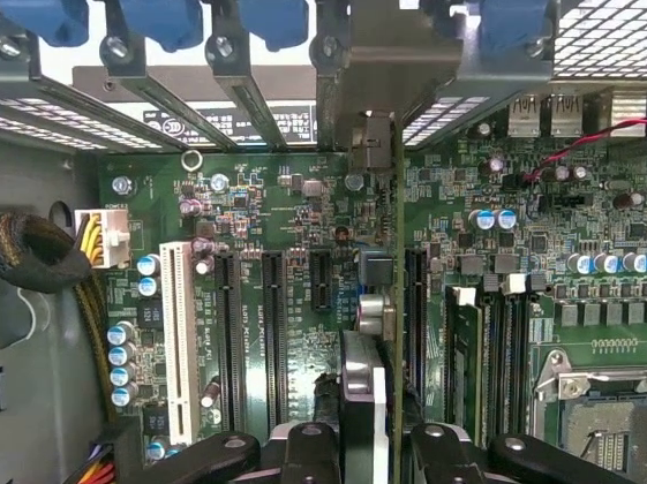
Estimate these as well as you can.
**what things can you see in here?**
circuit board, expansion slots, capacitors, cables, metal brackets, gripper fingers

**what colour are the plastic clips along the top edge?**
blue

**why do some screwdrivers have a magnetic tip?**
so the screw stays on the tip while you get it into place.

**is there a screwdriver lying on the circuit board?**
no, there's no screwdriver on the board.

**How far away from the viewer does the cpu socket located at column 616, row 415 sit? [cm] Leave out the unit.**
20.3

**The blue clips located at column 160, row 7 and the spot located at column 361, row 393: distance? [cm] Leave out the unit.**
9.7

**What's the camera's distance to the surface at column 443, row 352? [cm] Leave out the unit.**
20.2

